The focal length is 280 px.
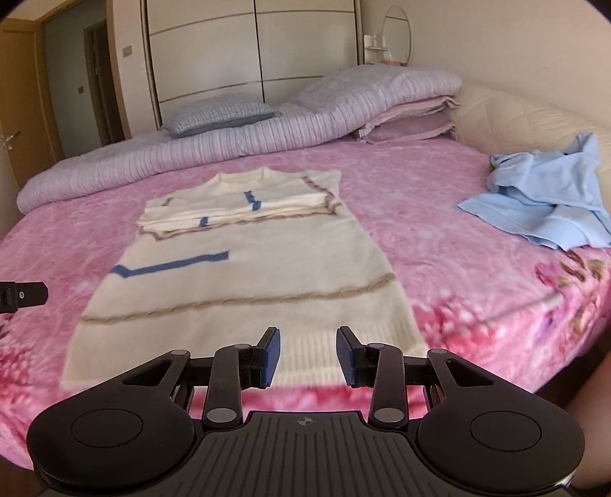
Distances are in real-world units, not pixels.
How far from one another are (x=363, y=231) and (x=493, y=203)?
334mm

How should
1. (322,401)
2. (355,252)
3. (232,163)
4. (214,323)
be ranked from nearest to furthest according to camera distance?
(322,401), (214,323), (355,252), (232,163)

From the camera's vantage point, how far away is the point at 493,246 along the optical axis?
404 mm

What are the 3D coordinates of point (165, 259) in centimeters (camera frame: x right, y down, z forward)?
(-23.0, -0.9, 43.0)

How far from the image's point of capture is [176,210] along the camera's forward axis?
55.3cm

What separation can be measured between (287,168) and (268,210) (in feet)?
1.043

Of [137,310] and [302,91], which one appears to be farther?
[302,91]

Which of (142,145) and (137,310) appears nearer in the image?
(137,310)

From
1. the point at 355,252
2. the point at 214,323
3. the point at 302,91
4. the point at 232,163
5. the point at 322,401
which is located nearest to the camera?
the point at 322,401

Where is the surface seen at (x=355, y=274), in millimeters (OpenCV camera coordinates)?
(64, 13, 363)

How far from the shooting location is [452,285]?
1.121 feet

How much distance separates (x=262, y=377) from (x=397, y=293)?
258 mm

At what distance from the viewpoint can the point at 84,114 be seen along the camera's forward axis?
2.340 m

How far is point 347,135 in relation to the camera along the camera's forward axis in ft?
3.443

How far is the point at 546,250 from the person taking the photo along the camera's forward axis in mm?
374

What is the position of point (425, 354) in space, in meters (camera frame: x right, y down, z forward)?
(0.113, 0.085, 0.242)

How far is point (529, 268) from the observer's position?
0.349 m

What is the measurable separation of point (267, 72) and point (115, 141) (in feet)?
7.480

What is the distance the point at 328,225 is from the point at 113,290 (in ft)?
1.202

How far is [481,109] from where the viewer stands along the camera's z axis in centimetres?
82.3

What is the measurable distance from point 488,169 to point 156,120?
2308mm

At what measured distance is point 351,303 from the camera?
1.060ft
